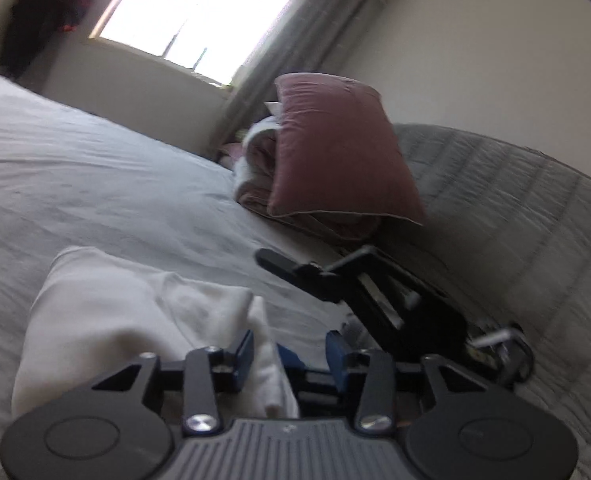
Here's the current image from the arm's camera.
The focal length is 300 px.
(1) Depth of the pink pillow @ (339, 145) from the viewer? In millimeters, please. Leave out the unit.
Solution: 708
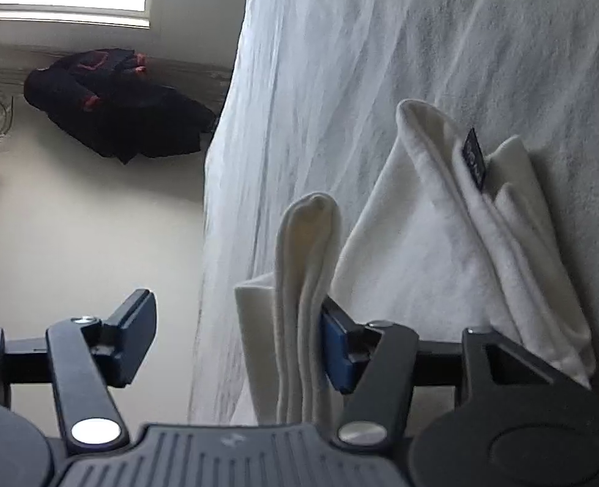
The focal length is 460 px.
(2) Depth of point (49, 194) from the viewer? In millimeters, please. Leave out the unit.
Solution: 2223
